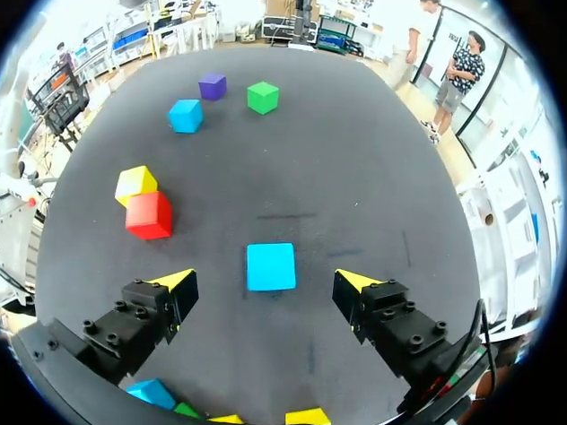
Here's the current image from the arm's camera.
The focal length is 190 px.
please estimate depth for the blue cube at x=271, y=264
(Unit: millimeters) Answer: 117 mm
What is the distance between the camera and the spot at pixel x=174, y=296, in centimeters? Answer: 7.2 cm
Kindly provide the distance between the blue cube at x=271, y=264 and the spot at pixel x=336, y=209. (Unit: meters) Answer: 0.089 m
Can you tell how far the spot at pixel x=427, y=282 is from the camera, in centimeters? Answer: 15.2 cm
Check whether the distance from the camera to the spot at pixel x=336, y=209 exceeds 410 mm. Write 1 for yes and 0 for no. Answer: 0
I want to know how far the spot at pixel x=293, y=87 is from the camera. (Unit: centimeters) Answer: 26.3 cm
